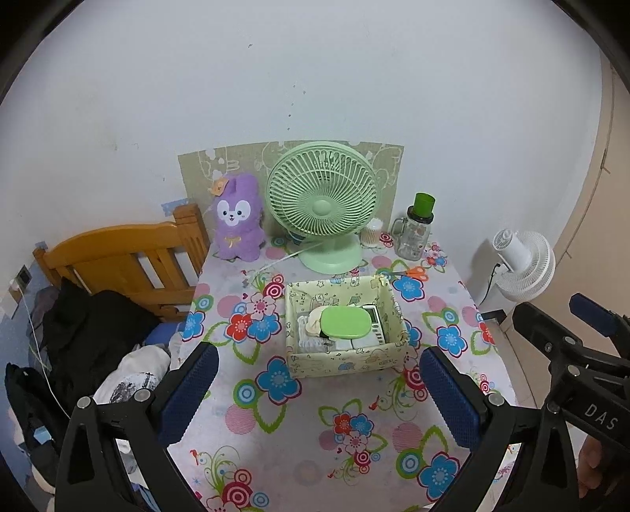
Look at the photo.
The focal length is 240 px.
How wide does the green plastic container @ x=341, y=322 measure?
~9.2 centimeters.
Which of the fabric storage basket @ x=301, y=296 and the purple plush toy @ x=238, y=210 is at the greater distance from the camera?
The purple plush toy.
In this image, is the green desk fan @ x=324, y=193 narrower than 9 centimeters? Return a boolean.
False
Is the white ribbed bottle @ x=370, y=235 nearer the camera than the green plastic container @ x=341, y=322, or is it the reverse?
The green plastic container.
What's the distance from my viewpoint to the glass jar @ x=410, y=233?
~59.2 centimeters.
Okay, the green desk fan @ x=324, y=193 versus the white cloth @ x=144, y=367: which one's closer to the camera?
The green desk fan.
